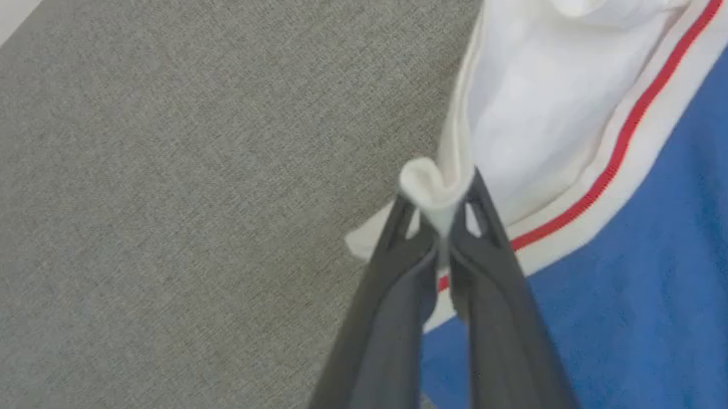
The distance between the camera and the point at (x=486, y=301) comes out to 2.9 inches.
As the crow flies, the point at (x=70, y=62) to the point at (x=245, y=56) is 3.7 inches.
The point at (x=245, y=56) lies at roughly 7.9 inches from the camera.
